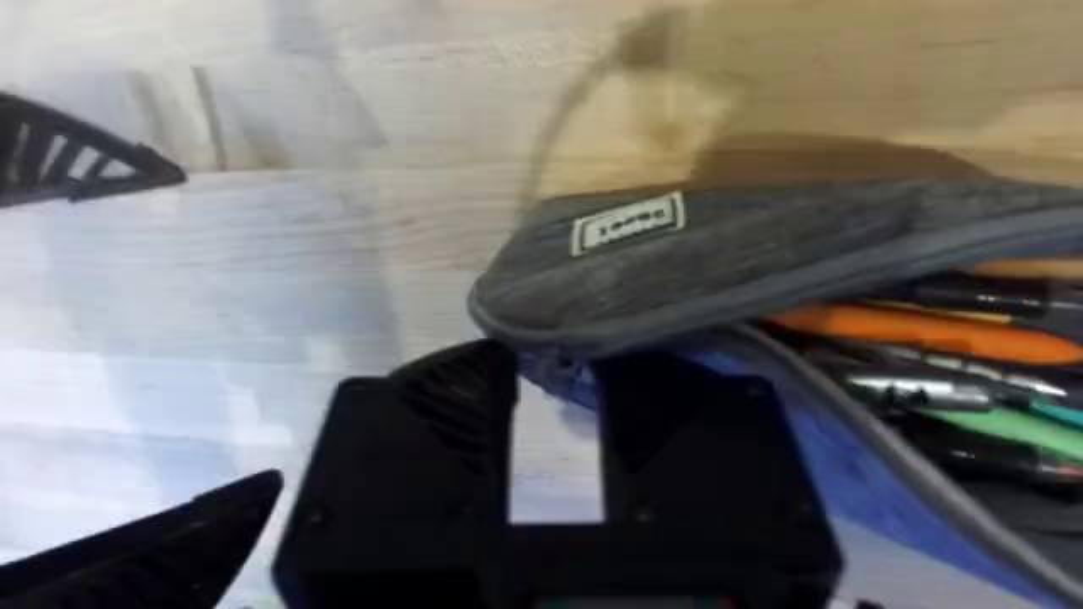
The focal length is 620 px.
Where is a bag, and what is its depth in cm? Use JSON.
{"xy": [637, 269], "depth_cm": 19.4}
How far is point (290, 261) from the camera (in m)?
0.282
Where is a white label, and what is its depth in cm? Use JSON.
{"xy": [648, 217], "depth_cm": 21.0}
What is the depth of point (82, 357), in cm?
32.9
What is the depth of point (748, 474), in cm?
11.2
